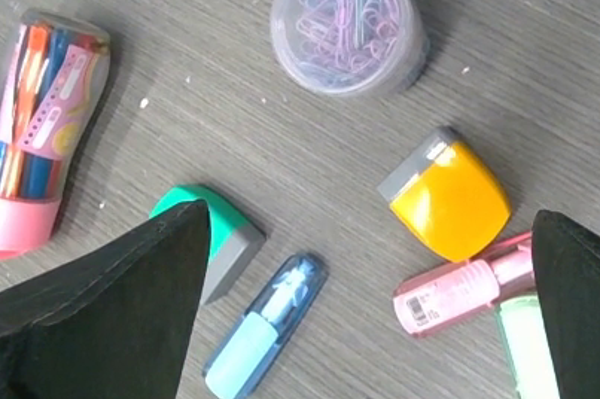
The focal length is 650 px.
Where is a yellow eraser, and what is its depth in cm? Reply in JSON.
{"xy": [442, 194], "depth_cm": 28.3}
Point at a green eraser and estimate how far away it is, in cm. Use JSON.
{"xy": [237, 238], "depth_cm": 31.2}
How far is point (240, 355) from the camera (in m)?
0.320
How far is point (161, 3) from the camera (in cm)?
34.5
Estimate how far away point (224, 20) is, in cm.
33.5
